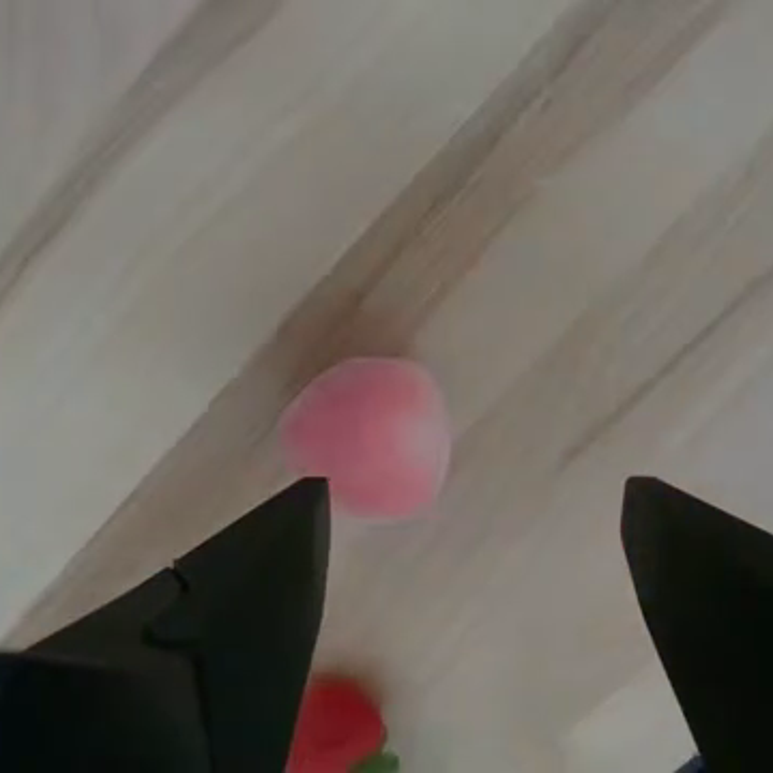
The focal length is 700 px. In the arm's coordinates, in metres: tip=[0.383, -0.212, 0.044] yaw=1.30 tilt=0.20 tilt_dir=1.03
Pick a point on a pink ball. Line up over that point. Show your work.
Pink ball: at (363, 421)
Going straight down, the gripper lands at: (434, 417)
Offset right in the image ≈ -0.015 m
Offset up in the image ≈ 0.001 m
Image right, in the arm's axes = (cos(yaw), sin(yaw)) = (cos(1.30), sin(1.30)) = (0.267, 0.964)
Image up, in the arm's axes = (-sin(yaw), cos(yaw)) = (-0.964, 0.267)
Move = offset right × image right + offset up × image up = -0.015 × (0.267, 0.964) + 0.001 × (-0.964, 0.267) = (-0.005, -0.014) m
Target = tip + move = (0.383, -0.212) + (-0.005, -0.014) = (0.378, -0.226) m
Length of the move = √((-0.005)² + (-0.014)²) = 0.015 m
Lined up before moving (within 0.02 m)? 0.015 < 0.02, so yes
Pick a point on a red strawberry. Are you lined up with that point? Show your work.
Red strawberry: at (340, 728)
Going straight down, the gripper lands at: (434, 417)
Offset right in the image ≈ -0.024 m
Offset up in the image ≈ -0.086 m
Image right, in the arm's axes = (cos(yaw), sin(yaw)) = (cos(1.30), sin(1.30)) = (0.267, 0.964)
Image up, in the arm's axes = (-sin(yaw), cos(yaw)) = (-0.964, 0.267)
Move = offset right × image right + offset up × image up = -0.024 × (0.267, 0.964) + (-0.086) × (-0.964, 0.267) = (0.076, -0.046) m
Target = tip + move = (0.383, -0.212) + (0.076, -0.046) = (0.459, -0.258) m
Length of the move = √(0.076² + (-0.046)²) = 0.089 m
Lined up (within 0.02 m)? 0.089 ≥ 0.02, so no
